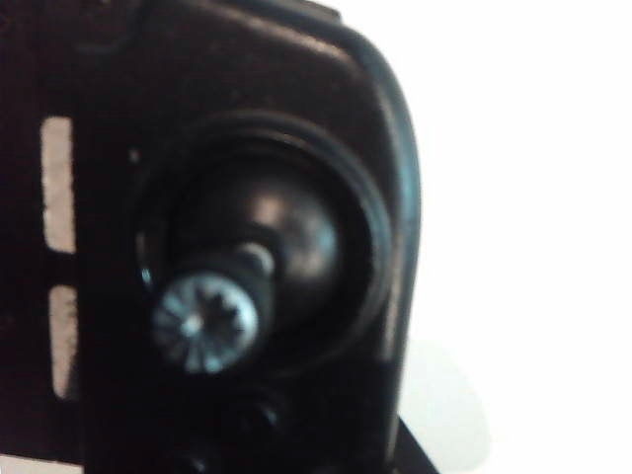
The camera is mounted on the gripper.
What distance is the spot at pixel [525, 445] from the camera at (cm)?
Somewhere near 11.0 cm.
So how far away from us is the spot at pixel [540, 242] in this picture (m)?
Estimated at 0.094 m.
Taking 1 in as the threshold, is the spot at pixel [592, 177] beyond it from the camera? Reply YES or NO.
YES
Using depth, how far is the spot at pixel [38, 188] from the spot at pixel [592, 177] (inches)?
Straight line: 3.9 in.
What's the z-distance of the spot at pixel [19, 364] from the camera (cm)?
I'd estimate 7.6 cm.
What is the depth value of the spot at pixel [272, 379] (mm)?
Maybe 60 mm.
